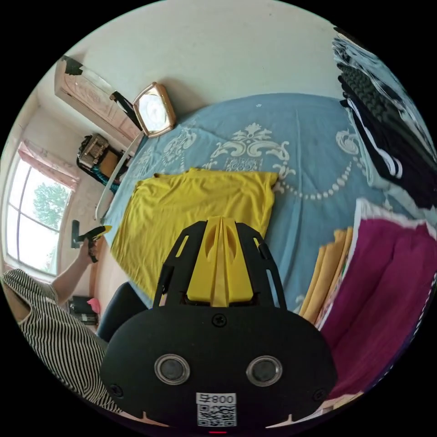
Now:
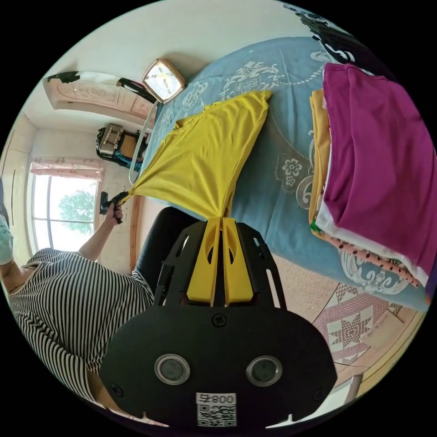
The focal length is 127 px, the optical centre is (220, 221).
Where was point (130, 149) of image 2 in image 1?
[110, 168]
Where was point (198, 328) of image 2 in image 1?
on the gripper
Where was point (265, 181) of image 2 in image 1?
hidden
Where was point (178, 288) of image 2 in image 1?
on the gripper
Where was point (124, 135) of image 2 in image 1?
[107, 151]
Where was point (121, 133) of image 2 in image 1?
[105, 148]
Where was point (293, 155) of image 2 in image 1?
hidden
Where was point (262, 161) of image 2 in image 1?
hidden
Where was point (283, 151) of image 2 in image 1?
hidden
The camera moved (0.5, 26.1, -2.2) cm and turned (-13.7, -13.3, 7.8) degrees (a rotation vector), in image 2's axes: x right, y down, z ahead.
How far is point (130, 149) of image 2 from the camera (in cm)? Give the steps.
Match in image 1: (110, 168)
Lens distortion: too large to triangulate
Depth ≈ 180.0 cm
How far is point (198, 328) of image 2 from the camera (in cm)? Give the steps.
Match in image 1: it moves with the camera, so can't triangulate
Depth ≈ 4.1 cm
